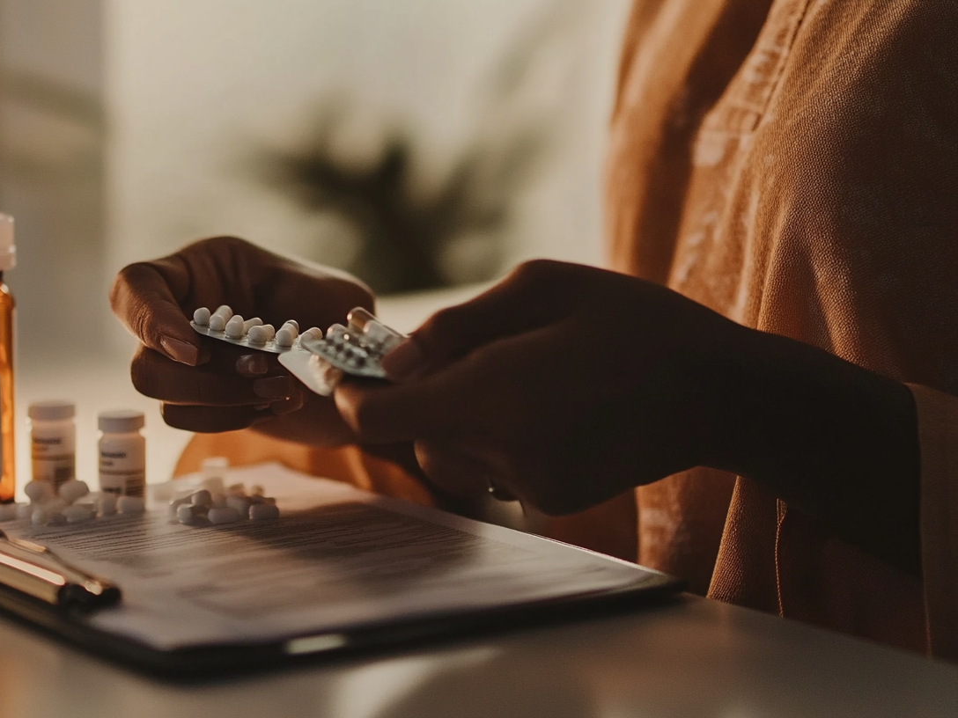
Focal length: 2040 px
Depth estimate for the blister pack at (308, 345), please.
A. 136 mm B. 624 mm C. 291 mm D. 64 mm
B.
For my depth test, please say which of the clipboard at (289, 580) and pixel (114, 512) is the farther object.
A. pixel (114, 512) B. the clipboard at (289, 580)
A.
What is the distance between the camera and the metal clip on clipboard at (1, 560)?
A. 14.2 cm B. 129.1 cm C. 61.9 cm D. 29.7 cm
C.
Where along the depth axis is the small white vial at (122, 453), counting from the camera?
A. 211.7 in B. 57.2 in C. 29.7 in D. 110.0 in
C.
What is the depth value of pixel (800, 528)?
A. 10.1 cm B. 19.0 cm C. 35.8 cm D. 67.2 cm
D.
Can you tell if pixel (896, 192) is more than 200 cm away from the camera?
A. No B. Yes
A.
